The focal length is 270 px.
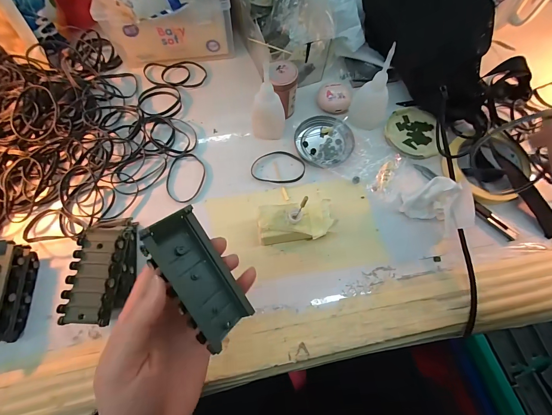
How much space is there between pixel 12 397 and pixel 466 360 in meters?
0.638

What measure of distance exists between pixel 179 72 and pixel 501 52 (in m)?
0.514

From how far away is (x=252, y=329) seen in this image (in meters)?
0.287

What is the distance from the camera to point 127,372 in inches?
6.28

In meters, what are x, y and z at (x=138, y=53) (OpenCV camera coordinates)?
(-0.205, -0.229, 0.405)

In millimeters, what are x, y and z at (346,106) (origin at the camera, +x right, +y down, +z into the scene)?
(99, -141, 381)

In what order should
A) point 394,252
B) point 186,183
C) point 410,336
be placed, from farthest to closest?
1. point 186,183
2. point 394,252
3. point 410,336

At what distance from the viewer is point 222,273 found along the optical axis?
0.683ft

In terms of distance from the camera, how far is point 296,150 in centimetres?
36.7

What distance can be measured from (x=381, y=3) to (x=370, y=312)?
42.2 centimetres

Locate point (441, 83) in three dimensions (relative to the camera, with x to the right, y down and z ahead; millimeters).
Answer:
(209, -157, 344)

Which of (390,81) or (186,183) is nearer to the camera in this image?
(186,183)

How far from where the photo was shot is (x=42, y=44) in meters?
0.383

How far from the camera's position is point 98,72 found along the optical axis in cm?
40.9

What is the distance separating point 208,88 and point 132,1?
0.132 metres

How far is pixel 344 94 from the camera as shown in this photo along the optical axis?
0.381m

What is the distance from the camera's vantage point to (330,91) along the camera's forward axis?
0.379m

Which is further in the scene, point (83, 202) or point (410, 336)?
point (83, 202)

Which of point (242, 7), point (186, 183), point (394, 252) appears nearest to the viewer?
point (394, 252)

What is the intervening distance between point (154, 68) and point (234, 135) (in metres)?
0.182

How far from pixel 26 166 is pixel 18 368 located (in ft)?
0.732

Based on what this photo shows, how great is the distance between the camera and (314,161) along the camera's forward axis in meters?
0.360
